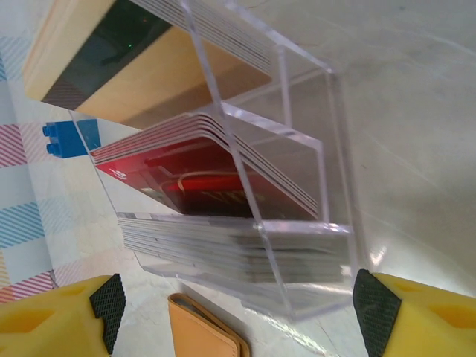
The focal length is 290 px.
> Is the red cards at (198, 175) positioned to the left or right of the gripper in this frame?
left
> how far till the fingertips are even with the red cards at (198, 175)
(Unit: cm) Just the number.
1.8
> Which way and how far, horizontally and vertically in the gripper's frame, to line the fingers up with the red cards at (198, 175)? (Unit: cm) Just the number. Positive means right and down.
[-1.3, -3.2]
